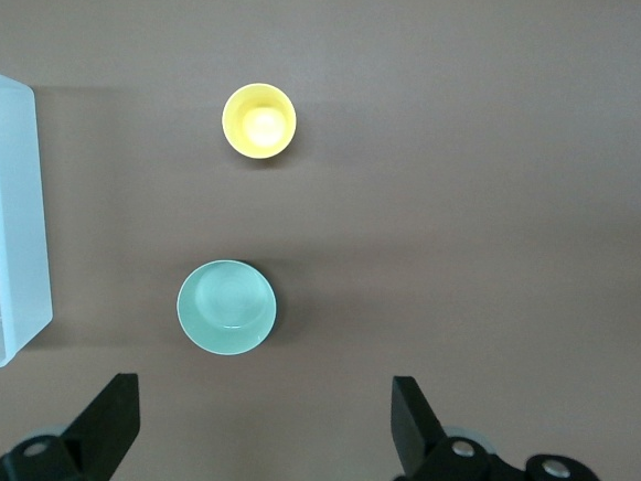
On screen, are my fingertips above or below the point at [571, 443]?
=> above
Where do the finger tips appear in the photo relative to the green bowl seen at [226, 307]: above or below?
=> below
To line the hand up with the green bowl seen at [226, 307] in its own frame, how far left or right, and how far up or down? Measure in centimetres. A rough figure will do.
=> left 8 cm, down 9 cm
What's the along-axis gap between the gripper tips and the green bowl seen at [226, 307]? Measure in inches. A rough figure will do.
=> 16 in
